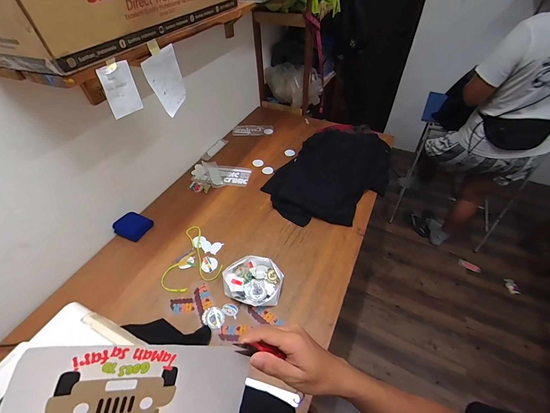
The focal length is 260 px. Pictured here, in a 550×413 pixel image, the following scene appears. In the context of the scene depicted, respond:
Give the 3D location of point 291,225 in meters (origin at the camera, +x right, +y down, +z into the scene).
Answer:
(0.069, 0.080, 1.082)

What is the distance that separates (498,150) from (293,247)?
3.921 ft

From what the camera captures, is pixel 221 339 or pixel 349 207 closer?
pixel 221 339

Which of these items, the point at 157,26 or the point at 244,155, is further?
the point at 244,155

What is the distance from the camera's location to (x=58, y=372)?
0.705 ft

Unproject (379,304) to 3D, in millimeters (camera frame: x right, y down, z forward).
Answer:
(663, 620, 1660)

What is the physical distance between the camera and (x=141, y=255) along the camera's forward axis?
1.001 m

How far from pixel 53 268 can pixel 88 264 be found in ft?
0.346

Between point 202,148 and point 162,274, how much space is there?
2.505 feet

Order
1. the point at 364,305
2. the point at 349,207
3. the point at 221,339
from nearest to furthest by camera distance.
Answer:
the point at 221,339 < the point at 349,207 < the point at 364,305

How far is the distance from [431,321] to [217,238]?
143.4cm

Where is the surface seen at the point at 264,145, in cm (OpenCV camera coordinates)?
(-6.1, -35.6, 151.3)

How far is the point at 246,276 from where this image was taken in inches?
35.86

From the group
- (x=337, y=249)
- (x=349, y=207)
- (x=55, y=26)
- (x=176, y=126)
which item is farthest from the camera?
(x=176, y=126)

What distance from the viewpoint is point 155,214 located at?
1.128 meters

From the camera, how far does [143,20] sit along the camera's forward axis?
590 millimetres

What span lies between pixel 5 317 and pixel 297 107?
1621 millimetres

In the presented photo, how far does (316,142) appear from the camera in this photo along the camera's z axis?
1.265 metres

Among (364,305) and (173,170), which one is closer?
(173,170)

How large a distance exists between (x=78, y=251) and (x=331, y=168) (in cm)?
107.3

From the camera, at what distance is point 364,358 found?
1.453 m

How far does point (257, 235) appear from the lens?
1037mm

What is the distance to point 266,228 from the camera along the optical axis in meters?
1.055
